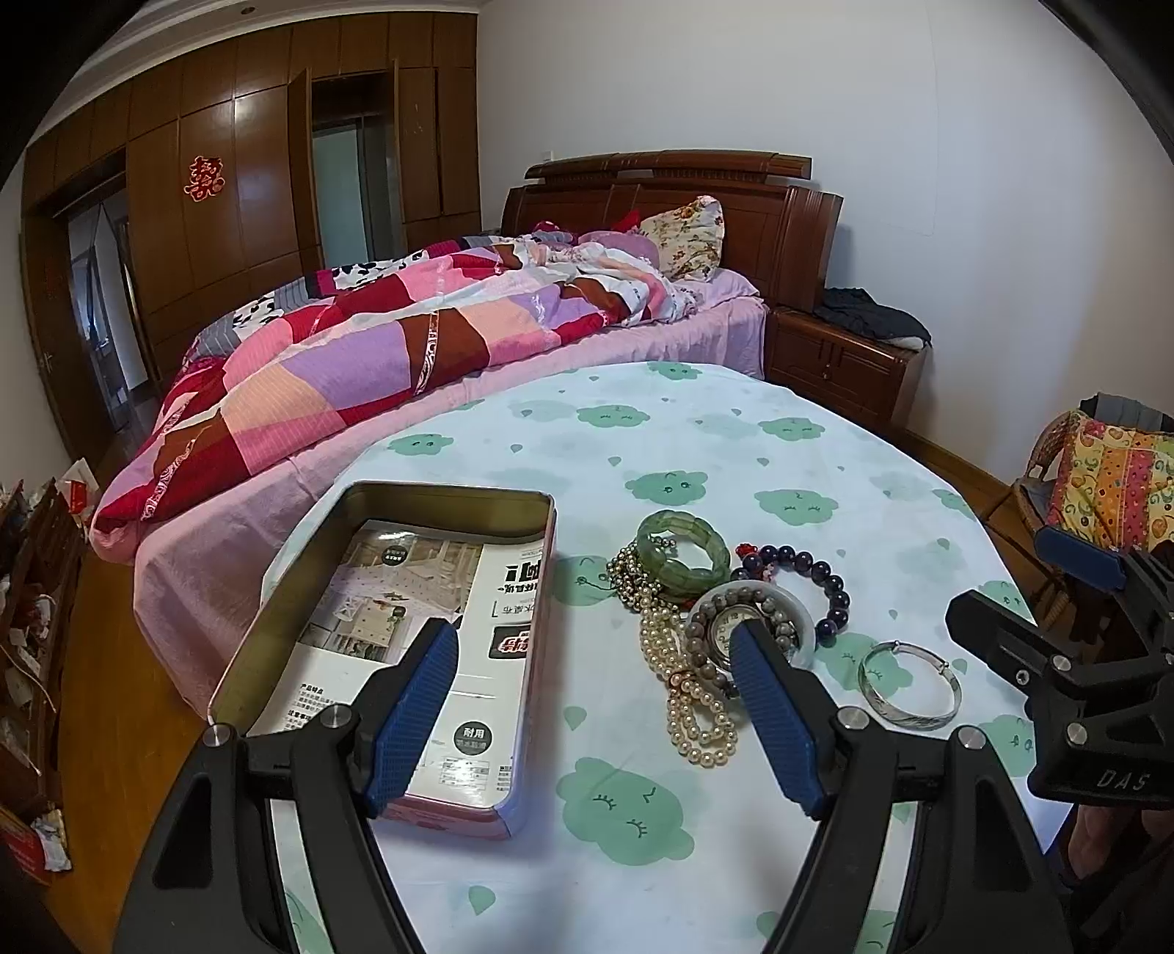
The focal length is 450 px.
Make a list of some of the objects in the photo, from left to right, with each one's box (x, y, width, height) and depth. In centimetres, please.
- colorful patchwork quilt: [94, 237, 602, 296]; 73.7 cm
- wooden bed: [502, 150, 340, 162]; 130.1 cm
- pearl necklace: [607, 542, 130, 226]; 24.7 cm
- green jade bracelet: [635, 510, 95, 94]; 26.0 cm
- floral pillow: [639, 195, 86, 86]; 143.6 cm
- black bead bracelet: [730, 543, 120, 103]; 27.5 cm
- wooden nightstand: [763, 307, 165, 131]; 118.7 cm
- silver bangle: [857, 641, 106, 90]; 18.9 cm

